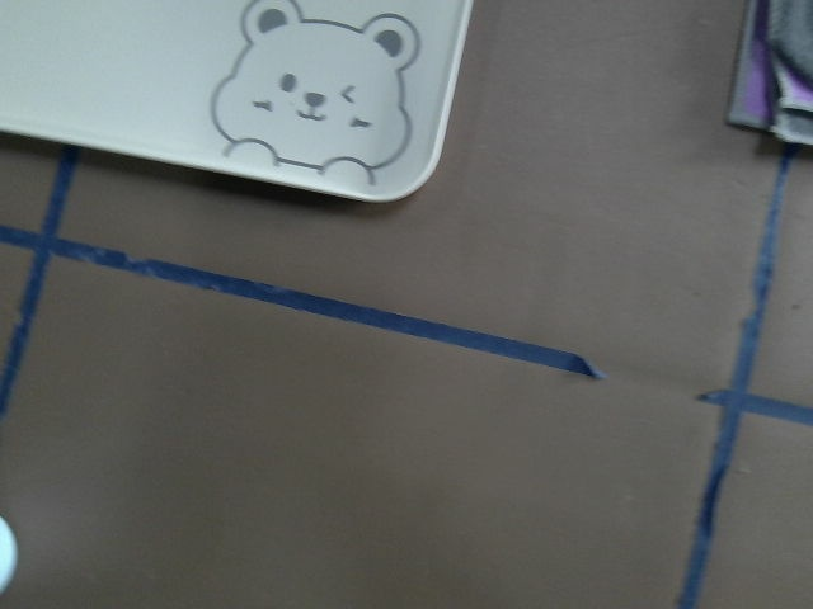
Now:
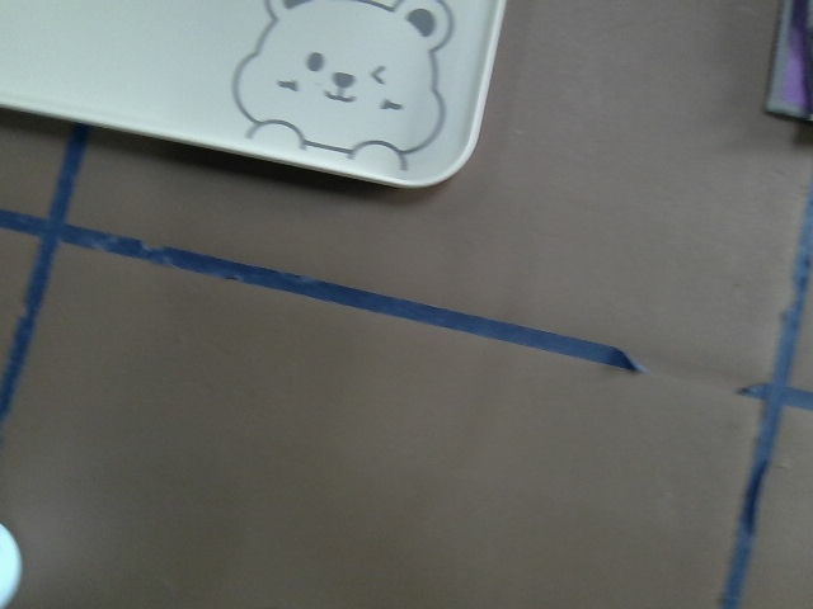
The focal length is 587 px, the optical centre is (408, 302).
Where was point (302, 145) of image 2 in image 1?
[276, 162]
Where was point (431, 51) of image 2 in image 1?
[398, 70]
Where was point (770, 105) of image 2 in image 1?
[732, 117]
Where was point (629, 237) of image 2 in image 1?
[590, 248]
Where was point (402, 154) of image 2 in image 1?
[370, 169]
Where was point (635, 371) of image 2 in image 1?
[595, 377]
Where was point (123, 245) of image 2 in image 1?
[110, 257]
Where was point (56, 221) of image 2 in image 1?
[48, 235]
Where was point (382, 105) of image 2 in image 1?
[352, 123]
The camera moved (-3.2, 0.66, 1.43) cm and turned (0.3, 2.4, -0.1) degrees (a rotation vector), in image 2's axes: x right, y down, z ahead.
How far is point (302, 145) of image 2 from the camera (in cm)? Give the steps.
In image 1: (276, 162)
Lens distortion: small
With the camera's turn undone = (276, 162) rotated by (-0.3, -2.4, 0.1) degrees = (250, 164)
Disparity in x = 250 - 302 = -52 px
Pixels from centre = 250 - 408 = -158 px
Depth = (focal length * move right - pixels from centre * move ahead) / disparity = (587 * (-3.2) - (-158) * 1.43) / (-52) = (-1878.4 - (-225.94)) / (-52) = -1652.46 / (-52) = 31.8 cm
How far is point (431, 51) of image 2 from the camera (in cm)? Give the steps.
In image 1: (398, 70)
Lens distortion: small
With the camera's turn undone = (398, 70) rotated by (-0.3, -2.4, 0.1) degrees = (374, 73)
Disparity in x = 374 - 431 = -57 px
Pixels from centre = 374 - 408 = -34 px
Depth = (focal length * move right - pixels from centre * move ahead) / disparity = (587 * (-3.2) - (-34) * 1.43) / (-57) = (-1878.4 - (-48.62)) / (-57) = -1829.78 / (-57) = 32.1 cm
